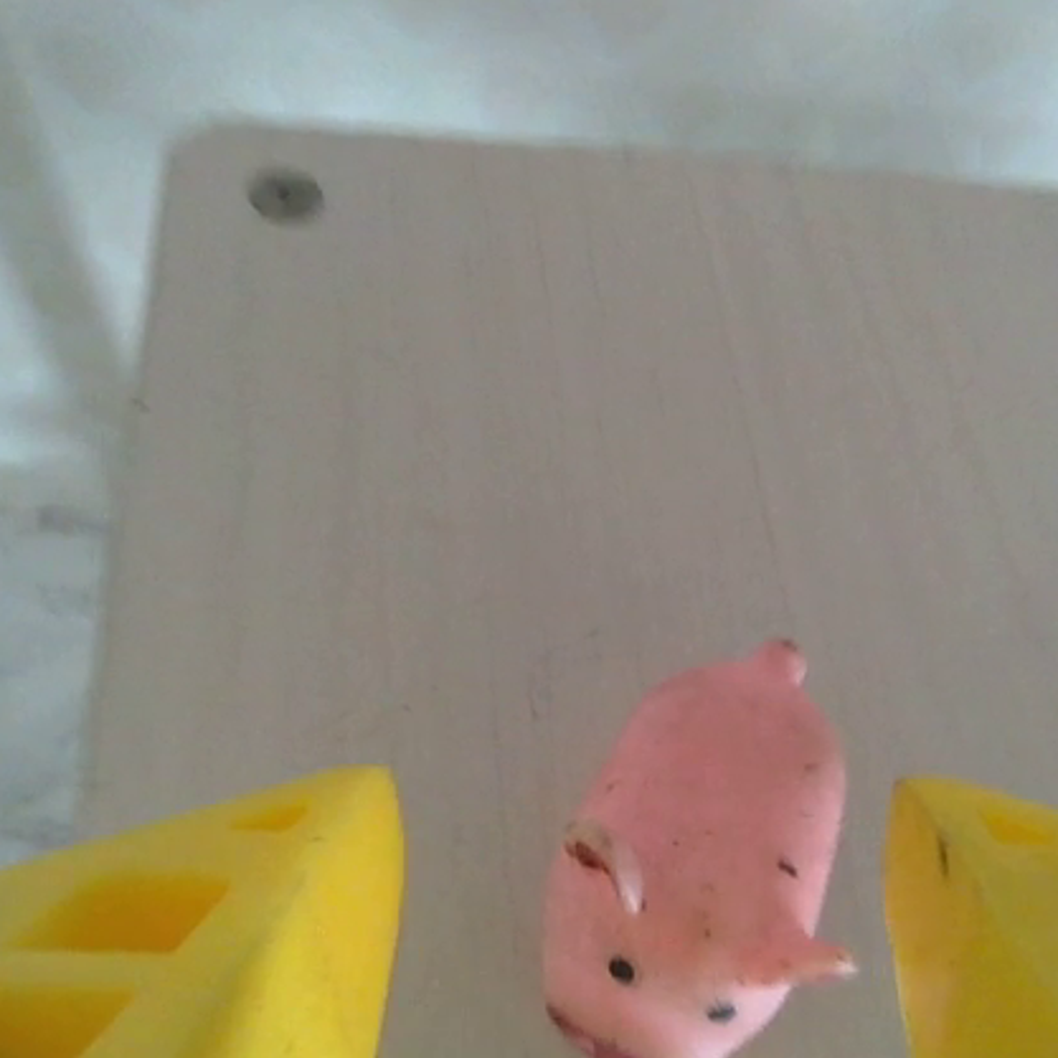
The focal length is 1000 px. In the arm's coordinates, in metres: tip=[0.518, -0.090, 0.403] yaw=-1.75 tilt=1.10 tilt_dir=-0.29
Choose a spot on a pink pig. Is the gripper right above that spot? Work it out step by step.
Pink pig: at (698, 896)
Spot straight below the gripper: (621, 857)
Gap right in the image: about 0.009 m
Gap up in the image: about -0.003 m
Image right, in the arm's axes = (cos(yaw), sin(yaw)) = (cos(-1.75), sin(-1.75)) = (-0.178, -0.984)
Image up, in the arm's axes = (-sin(yaw), cos(yaw)) = (0.984, -0.178)
Move = gap right * image right + gap up * image up = 0.009 * (-0.178, -0.984) + (-0.003) * (0.984, -0.178) = (-0.005, -0.008) m
Goal = tip + move = (0.518, -0.090) + (-0.005, -0.008) = (0.513, -0.098) m
Length of the move = sqrt((-0.005)^2 + (-0.008)^2) = 0.009 m
Lined up (within 0.02 m)? 0.009 < 0.02, so yes
